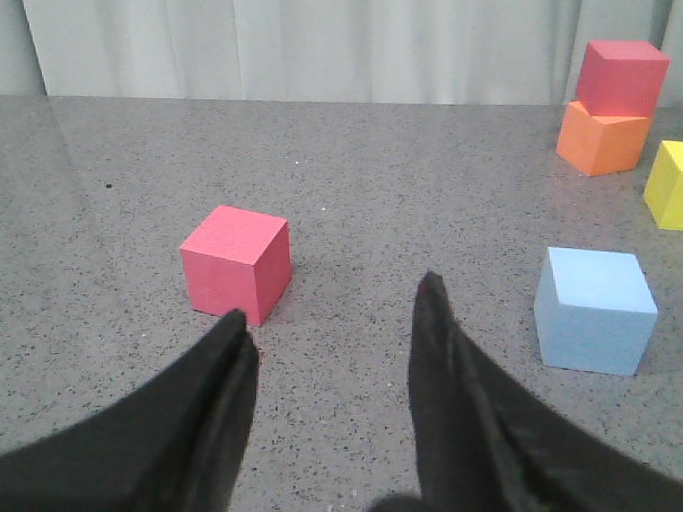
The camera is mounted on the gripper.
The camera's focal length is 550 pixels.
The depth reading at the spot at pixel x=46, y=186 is 59.7 cm.
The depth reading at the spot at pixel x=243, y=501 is 31.7 cm.
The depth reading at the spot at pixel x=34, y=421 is 36.1 cm.
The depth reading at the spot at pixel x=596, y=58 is 54.6 cm.
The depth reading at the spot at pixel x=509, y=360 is 39.3 cm.
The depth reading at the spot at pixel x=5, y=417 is 36.3 cm.
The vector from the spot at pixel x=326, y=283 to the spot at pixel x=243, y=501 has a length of 18.7 cm.
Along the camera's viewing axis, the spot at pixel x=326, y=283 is 46.0 cm out.
